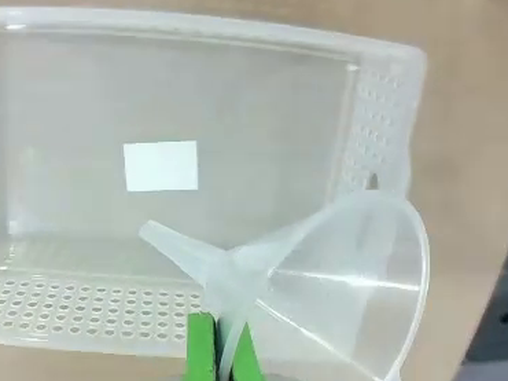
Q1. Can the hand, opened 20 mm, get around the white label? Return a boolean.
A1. false

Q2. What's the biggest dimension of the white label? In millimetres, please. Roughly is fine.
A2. 50 mm

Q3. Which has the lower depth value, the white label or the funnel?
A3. the funnel

